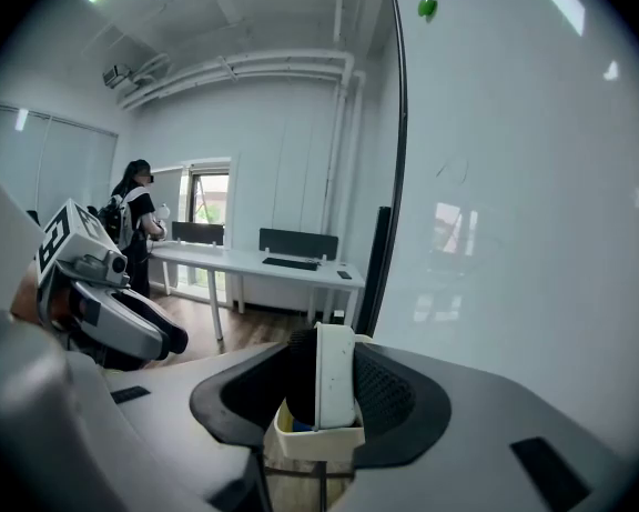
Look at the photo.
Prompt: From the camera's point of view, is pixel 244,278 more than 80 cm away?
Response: yes

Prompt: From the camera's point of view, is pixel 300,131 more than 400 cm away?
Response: no

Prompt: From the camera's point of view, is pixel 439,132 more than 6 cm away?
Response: yes

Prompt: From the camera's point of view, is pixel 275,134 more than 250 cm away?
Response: no

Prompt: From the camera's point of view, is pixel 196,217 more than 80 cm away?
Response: yes

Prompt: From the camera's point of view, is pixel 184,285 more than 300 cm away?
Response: no

